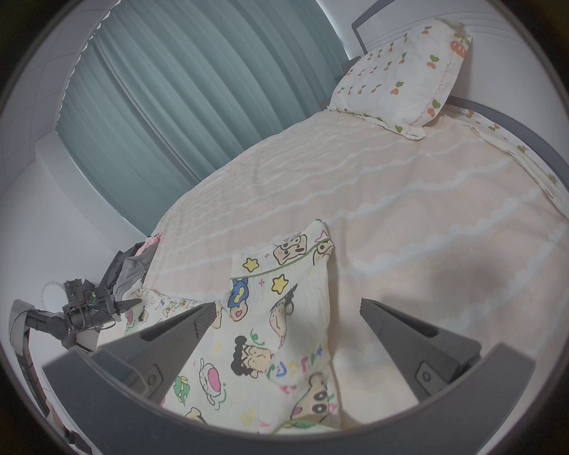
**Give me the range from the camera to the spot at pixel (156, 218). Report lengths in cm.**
~173.6 centimeters

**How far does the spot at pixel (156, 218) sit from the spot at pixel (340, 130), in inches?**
~92.6 inches

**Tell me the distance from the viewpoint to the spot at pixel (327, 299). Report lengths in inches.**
~4.6 inches

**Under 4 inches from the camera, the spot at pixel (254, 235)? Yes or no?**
no

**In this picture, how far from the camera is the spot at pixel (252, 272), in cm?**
~19.9 centimeters

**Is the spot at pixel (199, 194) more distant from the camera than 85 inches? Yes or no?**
no

